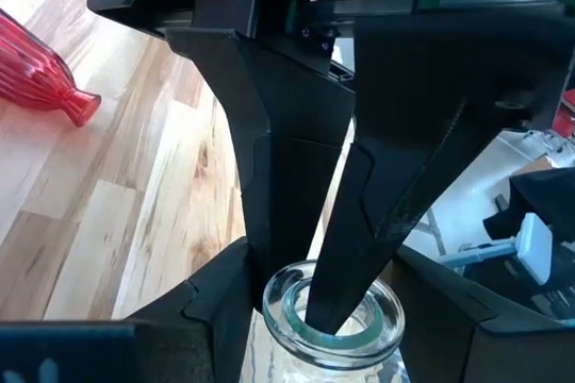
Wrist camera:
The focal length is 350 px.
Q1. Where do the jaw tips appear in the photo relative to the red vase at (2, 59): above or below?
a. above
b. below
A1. b. below

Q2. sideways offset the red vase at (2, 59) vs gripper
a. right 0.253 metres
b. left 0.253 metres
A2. b. left 0.253 metres

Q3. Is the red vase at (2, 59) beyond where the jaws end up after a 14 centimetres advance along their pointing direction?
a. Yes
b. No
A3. a. Yes

